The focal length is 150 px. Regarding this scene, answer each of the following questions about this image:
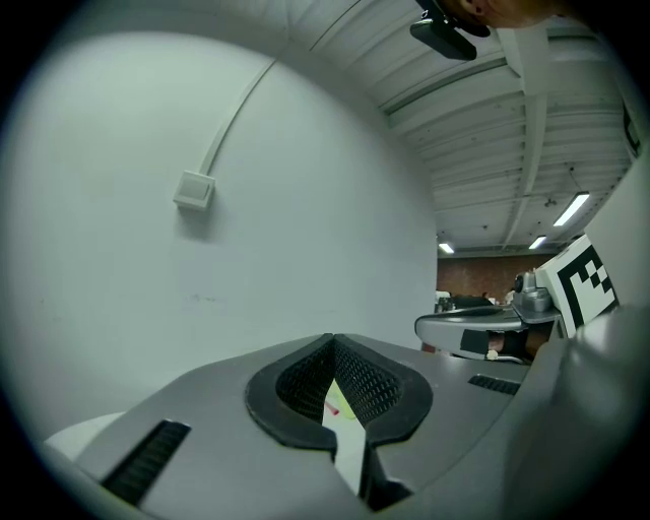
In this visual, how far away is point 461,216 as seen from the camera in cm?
225.0

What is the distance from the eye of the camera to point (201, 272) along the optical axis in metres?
0.330

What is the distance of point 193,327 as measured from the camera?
30.6 centimetres

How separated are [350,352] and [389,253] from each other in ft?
2.826

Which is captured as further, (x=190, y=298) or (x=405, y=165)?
(x=405, y=165)

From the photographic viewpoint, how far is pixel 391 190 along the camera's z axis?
914mm

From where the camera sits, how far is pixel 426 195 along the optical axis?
139.8 cm

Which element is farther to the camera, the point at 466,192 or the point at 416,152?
the point at 466,192

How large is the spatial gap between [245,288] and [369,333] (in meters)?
0.640

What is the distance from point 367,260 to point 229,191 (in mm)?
625

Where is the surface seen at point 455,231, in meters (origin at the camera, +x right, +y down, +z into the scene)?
(2.757, -0.643, 2.775)

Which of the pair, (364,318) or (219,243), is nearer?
(219,243)

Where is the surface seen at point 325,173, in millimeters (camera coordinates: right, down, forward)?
(-16, -360, 581)

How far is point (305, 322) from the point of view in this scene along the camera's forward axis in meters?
0.517

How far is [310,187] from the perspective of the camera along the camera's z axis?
537 millimetres

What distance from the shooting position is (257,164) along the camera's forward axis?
1.356 ft

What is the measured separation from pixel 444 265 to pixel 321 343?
538.2 centimetres
